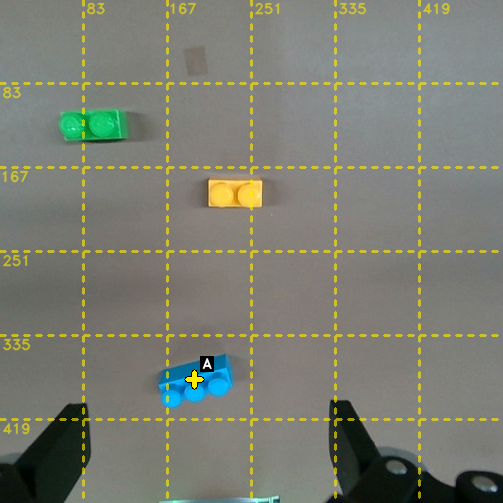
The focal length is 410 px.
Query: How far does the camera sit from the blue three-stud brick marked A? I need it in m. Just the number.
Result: 0.540
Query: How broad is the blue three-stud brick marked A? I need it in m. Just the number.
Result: 0.054
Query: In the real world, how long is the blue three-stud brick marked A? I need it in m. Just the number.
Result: 0.100
